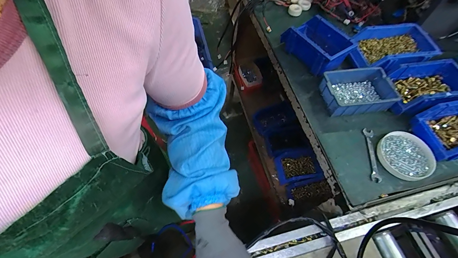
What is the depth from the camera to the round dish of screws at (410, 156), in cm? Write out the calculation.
Edges: (377, 156), (434, 156)
True size parallel to the image plane ~ 12.0 cm
Size in the image = 434 - 377 = 57 px
Focal length ~ 230 px
Depth = focal length * true size / size in the image = 230 * 12.0 / 57 = 48.4 cm
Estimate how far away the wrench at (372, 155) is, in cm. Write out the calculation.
Edges: (367, 128), (377, 183)
True size parallel to the image plane ~ 11.9 cm
Size in the image = sqrt((377 - 367)**2 + (183 - 128)**2) = 56 px
Depth = focal length * true size / size in the image = 230 * 11.9 / 56 = 48.9 cm
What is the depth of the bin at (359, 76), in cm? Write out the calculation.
Edges: (320, 94), (394, 87)
True size parallel to the image plane ~ 18.1 cm
Size in the image = sqrt((394 - 320)**2 + (94 - 87)**2) = 74 px
Depth = focal length * true size / size in the image = 230 * 18.1 / 74 = 56.3 cm
